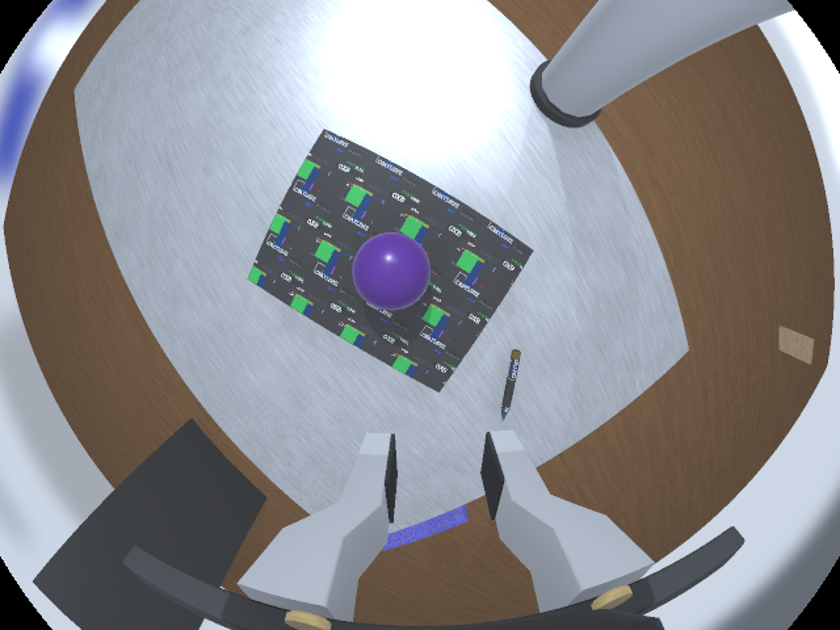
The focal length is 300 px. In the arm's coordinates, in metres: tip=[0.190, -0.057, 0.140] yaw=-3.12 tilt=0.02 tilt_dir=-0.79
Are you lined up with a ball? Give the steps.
Ball: pixel (391, 271)
Spot straight below the gripper: (430, 306)
Offset right in the image ~ -0.025 m
Offset up in the image ~ 0.036 m
Image right, in the arm's axes = (cos(yaw), sin(yaw)) = (cos(-3.12), sin(-3.12)) = (-1.000, -0.022)
Image up, in the arm's axes = (-sin(yaw), cos(yaw)) = (0.022, -1.000)
Move = offset right * image right + offset up * image up = -0.025 * (-1.000, -0.022) + 0.036 * (0.022, -1.000) = (0.026, -0.035) m
Goal = tip + move = (0.190, -0.057) + (0.026, -0.035) = (0.216, -0.092) m
Length of the move = sqrt(0.026**2 + (-0.035)**2) = 0.044 m
Lined up (within 0.02 m)? 0.044 >= 0.02, so no
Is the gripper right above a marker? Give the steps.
Marker: pixel (509, 382)
Spot straight below the gripper: (430, 306)
Offset right in the image ~ 0.096 m
Offset up in the image ~ -0.107 m
Image right, in the arm's axes = (cos(yaw), sin(yaw)) = (cos(-3.12), sin(-3.12)) = (-1.000, -0.022)
Image up, in the arm's axes = (-sin(yaw), cos(yaw)) = (0.022, -1.000)
Move = offset right * image right + offset up * image up = 0.096 * (-1.000, -0.022) + (-0.107) * (0.022, -1.000) = (-0.098, 0.105) m
Goal = tip + move = (0.190, -0.057) + (-0.098, 0.105) = (0.092, 0.048) m
Length of the move = sqrt((-0.098)**2 + 0.105**2) = 0.144 m
Lined up (within 0.02 m)? 0.144 >= 0.02, so no
